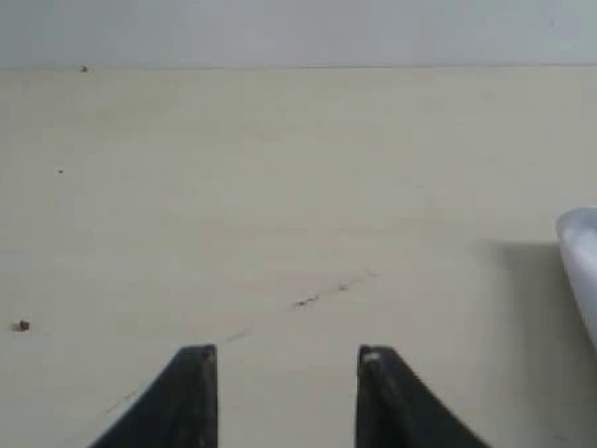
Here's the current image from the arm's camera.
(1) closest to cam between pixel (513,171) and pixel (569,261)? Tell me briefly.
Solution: Measured from the camera, the closer of pixel (513,171) and pixel (569,261) is pixel (569,261).
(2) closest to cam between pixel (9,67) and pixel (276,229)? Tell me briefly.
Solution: Measured from the camera, the closer of pixel (9,67) and pixel (276,229) is pixel (276,229).
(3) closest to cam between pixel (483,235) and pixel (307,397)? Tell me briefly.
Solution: Measured from the camera, the closer of pixel (483,235) and pixel (307,397) is pixel (307,397).
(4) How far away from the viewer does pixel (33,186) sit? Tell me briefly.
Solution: The range from the camera to pixel (33,186) is 19.5 inches.
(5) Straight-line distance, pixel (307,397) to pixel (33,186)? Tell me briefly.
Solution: The direct distance between pixel (307,397) and pixel (33,186) works out to 11.5 inches.
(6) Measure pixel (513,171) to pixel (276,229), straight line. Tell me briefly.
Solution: The straight-line distance between pixel (513,171) and pixel (276,229) is 7.6 inches.
